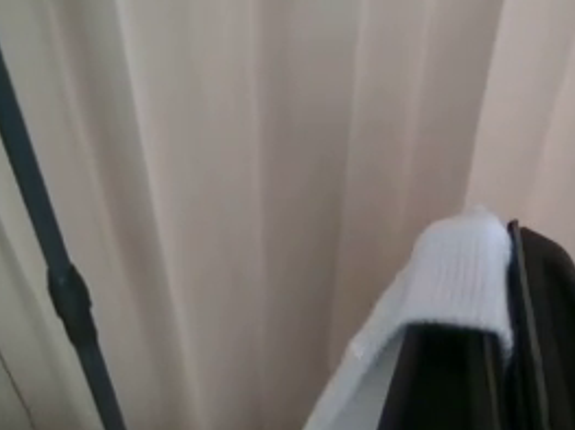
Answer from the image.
Operator: Is point [265, 271] at less than 35 in from the camera?
a. No b. Yes
Robot: a. No
Operator: Is point [66, 1] at less than 20 in from the camera?
a. No b. Yes
Robot: a. No
Operator: Is point [291, 116] at less than 50 in from the camera?
a. Yes b. No
Robot: a. Yes
Operator: Is point [562, 114] at less than 43 in from the camera?
a. No b. Yes
Robot: b. Yes
Operator: Is point [20, 428] at less than 90 in from the camera?
a. No b. Yes
Robot: b. Yes
Operator: Is point [151, 208] at less than 80 in from the camera?
a. No b. Yes
Robot: b. Yes
Operator: At what distance from the camera does point [405, 158] appear?
a. 11.2 in b. 35.3 in c. 19.9 in
Robot: b. 35.3 in
Operator: How long would a straight line from point [151, 208] to point [20, 428] be?
a. 44.2 in b. 26.9 in c. 72.7 in
Robot: b. 26.9 in
